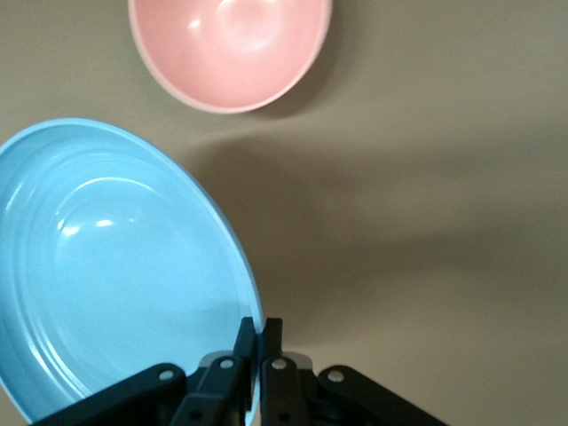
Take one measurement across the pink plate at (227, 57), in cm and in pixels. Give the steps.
Physical size: about 12.0 cm
Edges: (142, 56), (315, 56)
Size in the image = 315 - 142 = 173 px
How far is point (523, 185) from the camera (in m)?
0.27
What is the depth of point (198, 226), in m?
0.17
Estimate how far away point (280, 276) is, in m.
0.32
